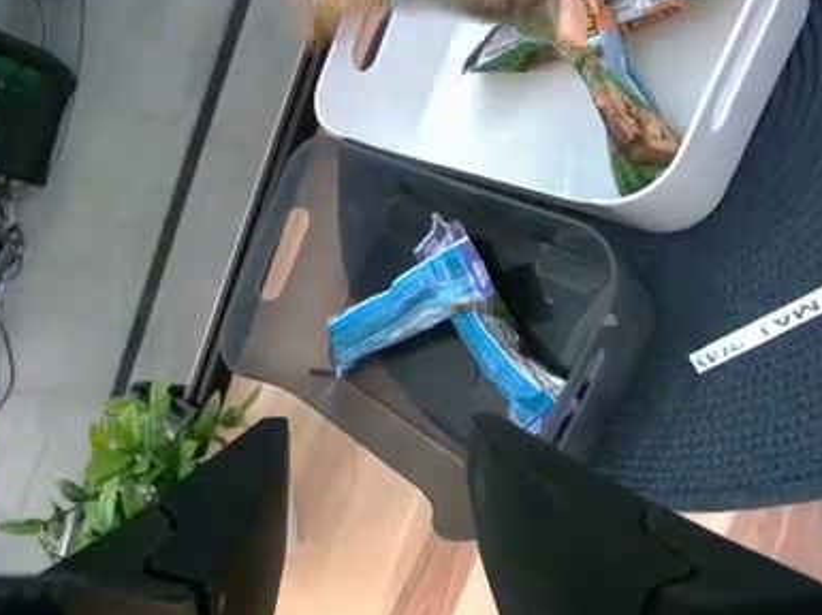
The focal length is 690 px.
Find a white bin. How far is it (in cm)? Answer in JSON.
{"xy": [507, 129], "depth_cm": 37.6}
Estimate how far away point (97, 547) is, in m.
0.065
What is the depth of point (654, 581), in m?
0.059
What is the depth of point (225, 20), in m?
2.048
